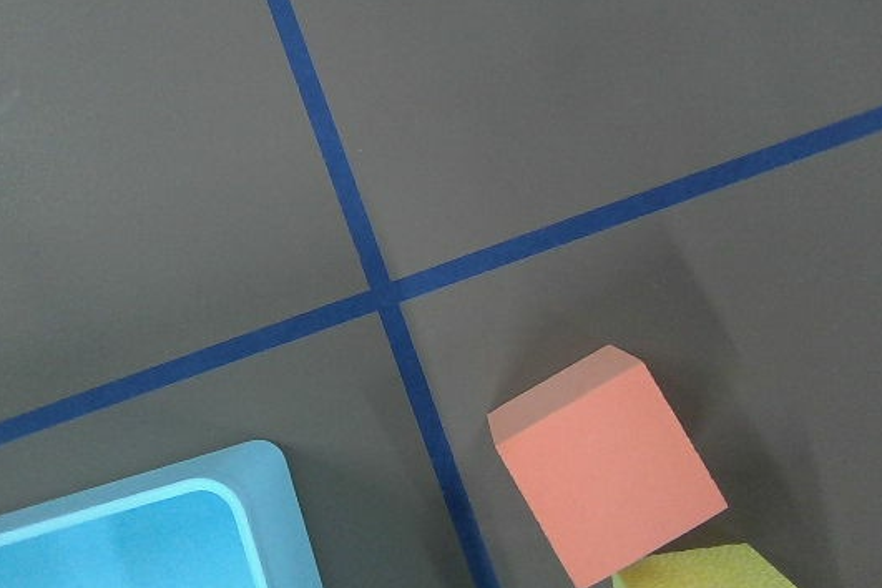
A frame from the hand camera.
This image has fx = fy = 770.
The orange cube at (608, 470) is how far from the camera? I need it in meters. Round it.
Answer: 0.29 meters.
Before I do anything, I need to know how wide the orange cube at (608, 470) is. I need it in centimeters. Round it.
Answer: 6 centimeters.
